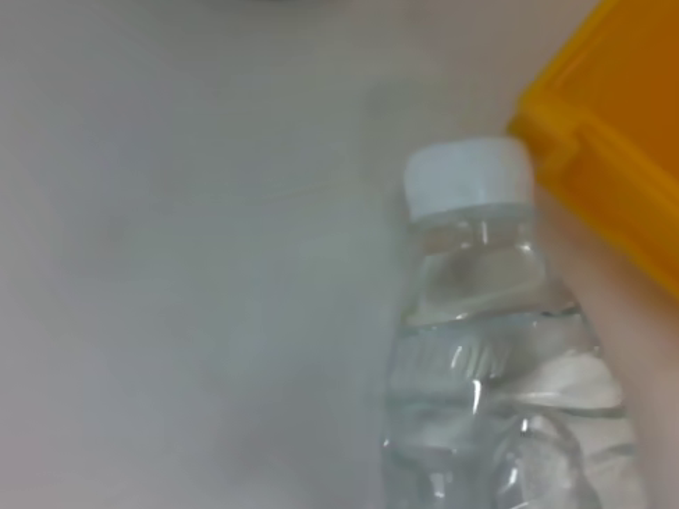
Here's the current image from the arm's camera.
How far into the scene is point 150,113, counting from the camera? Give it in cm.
Close to 23.7 cm.
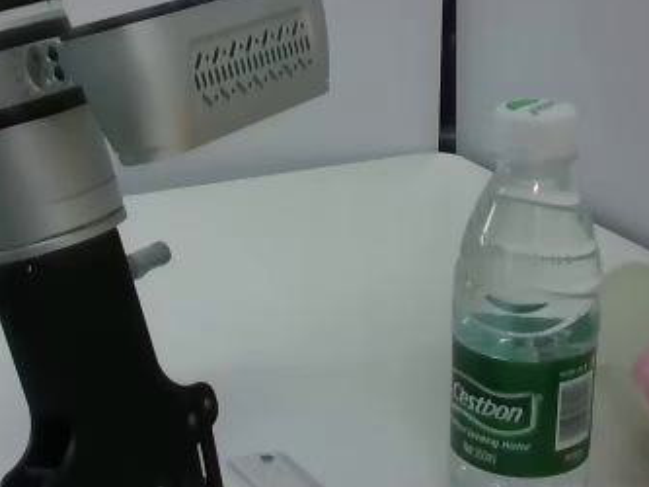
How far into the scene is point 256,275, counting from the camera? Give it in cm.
Close to 79.1 cm.
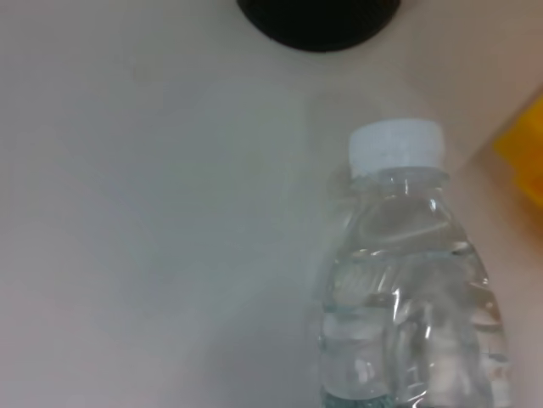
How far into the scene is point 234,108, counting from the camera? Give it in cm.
Close to 21.7 cm.
